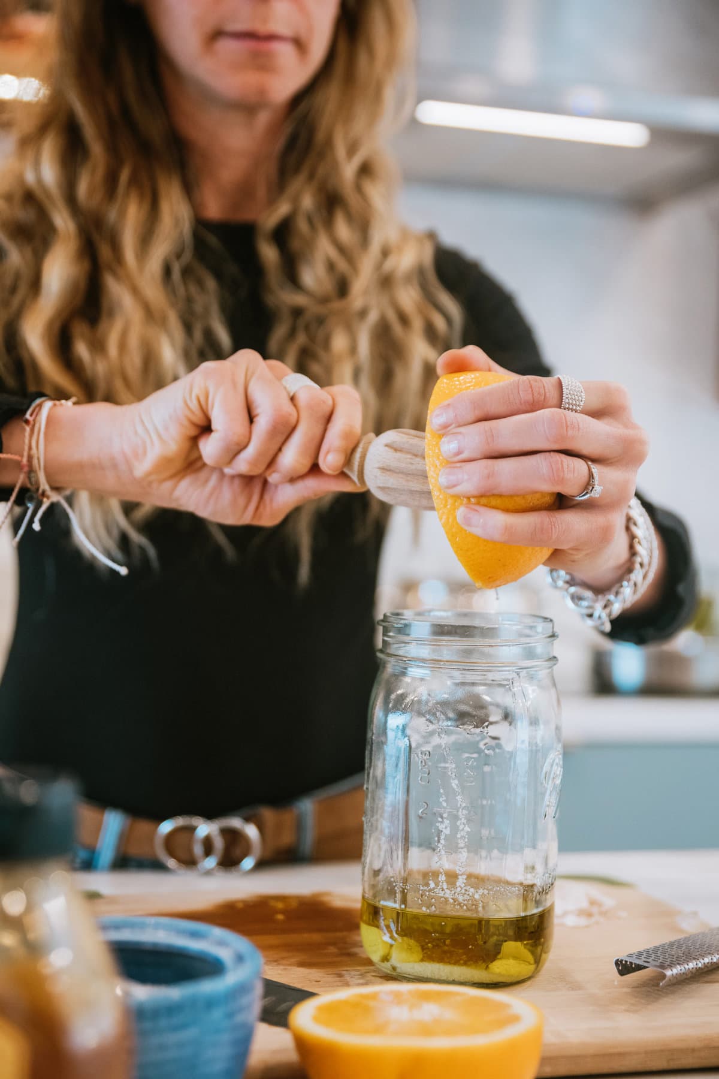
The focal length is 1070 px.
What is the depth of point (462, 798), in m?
0.69
